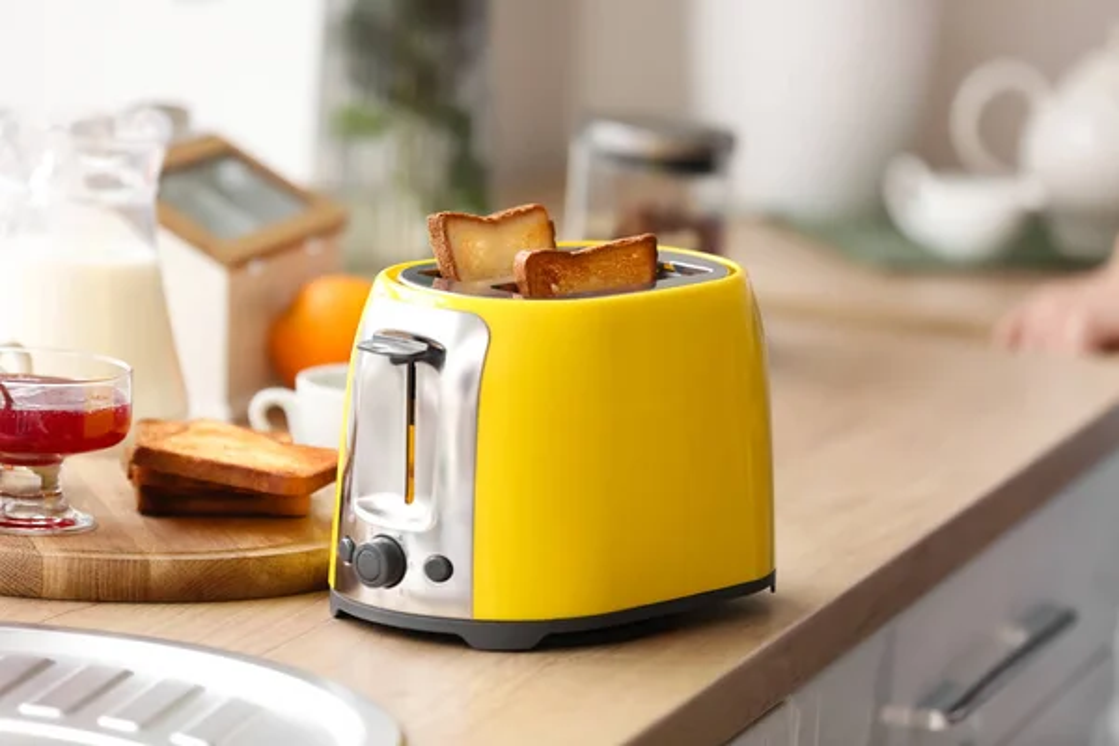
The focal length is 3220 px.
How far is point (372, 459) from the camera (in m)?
1.688
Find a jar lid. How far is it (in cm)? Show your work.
Pixel: (659, 140)
Edge pixels: (580, 133), (732, 150)
Apparent size = sqrt((732 - 580)^2 + (150 - 133)^2) = 153 px
Actual size ≈ 11.7 cm
Depth = focal length * actual size / apparent size = 3220 * 11.7 / 153 = 246.2 cm
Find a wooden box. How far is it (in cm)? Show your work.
Pixel: (234, 263)
Edge pixels: (226, 416), (241, 151)
Apparent size = sqrt((241 - 226)^2 + (416 - 151)^2) = 265 px
Actual size ≈ 17.3 cm
Depth = focal length * actual size / apparent size = 3220 * 17.3 / 265 = 210.2 cm
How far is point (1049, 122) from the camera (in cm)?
301.3
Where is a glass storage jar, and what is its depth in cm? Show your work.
Pixel: (649, 181)
Edge pixels: (567, 178), (728, 185)
Apparent size = sqrt((728 - 567)^2 + (185 - 178)^2) = 161 px
Actual size ≈ 12.3 cm
Depth = focal length * actual size / apparent size = 3220 * 12.3 / 161 = 246.0 cm
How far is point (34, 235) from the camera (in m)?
1.941
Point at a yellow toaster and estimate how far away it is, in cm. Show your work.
Pixel: (554, 455)
Edge pixels: (338, 500), (767, 407)
Apparent size = sqrt((767 - 338)^2 + (500 - 407)^2) = 439 px
Actual size ≈ 22.9 cm
Depth = focal length * actual size / apparent size = 3220 * 22.9 / 439 = 168.0 cm
